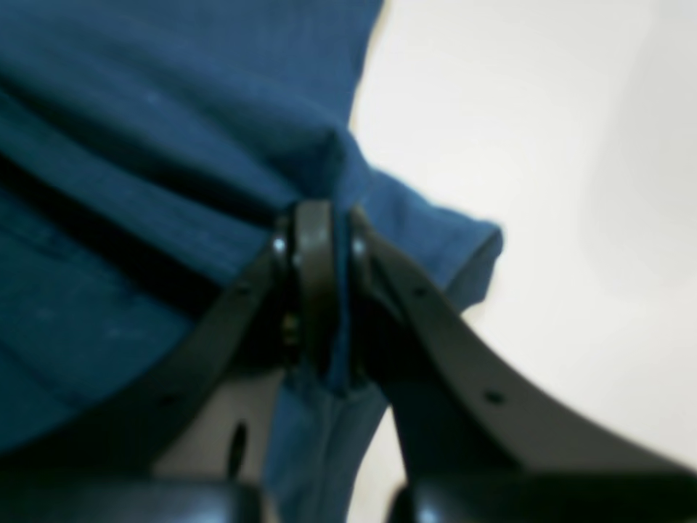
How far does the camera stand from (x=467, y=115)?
0.185 metres

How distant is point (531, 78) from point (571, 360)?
13.6 centimetres

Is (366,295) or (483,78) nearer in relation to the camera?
(366,295)

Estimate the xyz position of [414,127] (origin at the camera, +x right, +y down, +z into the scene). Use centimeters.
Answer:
(2.9, -6.0, 17.8)

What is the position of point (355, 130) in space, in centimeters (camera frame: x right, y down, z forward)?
(0.3, -5.6, 17.0)

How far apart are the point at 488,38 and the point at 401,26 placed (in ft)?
0.144

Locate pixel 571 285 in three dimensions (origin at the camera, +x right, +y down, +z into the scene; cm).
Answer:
(10.5, 1.1, 19.1)

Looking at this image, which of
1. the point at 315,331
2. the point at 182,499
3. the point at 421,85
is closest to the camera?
the point at 182,499

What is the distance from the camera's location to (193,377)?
6.0 centimetres

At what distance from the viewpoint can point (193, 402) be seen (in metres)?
0.055

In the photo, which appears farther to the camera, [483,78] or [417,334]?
[483,78]

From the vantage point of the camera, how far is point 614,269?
0.198 m

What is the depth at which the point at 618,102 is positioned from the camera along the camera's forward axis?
0.680 ft

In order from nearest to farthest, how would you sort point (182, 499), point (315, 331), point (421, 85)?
point (182, 499) < point (315, 331) < point (421, 85)

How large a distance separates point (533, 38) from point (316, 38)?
110mm

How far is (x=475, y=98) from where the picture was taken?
7.37 inches

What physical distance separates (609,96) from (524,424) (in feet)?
0.709

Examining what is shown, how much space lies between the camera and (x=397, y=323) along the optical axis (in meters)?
0.079

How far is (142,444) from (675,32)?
30.6cm

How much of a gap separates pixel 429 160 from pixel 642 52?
141 mm

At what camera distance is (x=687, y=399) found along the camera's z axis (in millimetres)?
202

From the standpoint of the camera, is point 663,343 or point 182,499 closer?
point 182,499

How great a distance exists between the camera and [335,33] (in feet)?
0.562
